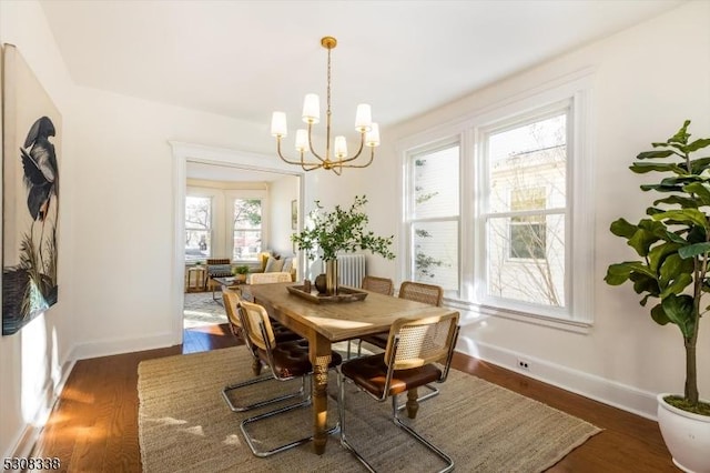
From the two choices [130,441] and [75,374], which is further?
[75,374]

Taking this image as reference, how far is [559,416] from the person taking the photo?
7.45 feet

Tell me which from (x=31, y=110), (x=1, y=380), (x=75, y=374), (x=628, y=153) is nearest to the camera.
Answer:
(x=1, y=380)

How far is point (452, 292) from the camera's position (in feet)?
12.5

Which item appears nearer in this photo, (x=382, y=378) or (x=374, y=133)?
(x=382, y=378)

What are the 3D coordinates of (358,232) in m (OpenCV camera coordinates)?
(0.03, -0.03, 2.36)

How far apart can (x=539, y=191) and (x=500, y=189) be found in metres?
0.38

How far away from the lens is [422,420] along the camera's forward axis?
2217 mm

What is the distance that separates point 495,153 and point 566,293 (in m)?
1.49

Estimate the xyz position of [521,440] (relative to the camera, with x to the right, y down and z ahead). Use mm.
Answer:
(994, 1212, 2008)

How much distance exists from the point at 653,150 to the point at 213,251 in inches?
316

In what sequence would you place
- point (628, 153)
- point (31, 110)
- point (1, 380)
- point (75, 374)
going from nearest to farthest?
point (1, 380)
point (31, 110)
point (628, 153)
point (75, 374)

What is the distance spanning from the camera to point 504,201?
332 centimetres

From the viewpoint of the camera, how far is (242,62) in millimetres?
2852

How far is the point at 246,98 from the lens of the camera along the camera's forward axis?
3.57m

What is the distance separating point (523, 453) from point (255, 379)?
6.55ft

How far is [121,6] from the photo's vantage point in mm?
2156

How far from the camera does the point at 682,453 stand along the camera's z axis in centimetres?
171

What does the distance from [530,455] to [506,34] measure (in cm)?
275

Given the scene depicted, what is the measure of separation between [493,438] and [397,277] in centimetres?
255

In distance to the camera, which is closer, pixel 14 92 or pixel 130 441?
pixel 14 92

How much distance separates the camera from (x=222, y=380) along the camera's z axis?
2824 millimetres

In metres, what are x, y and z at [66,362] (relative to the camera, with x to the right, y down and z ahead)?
(-2.58, 1.12, 3.01)
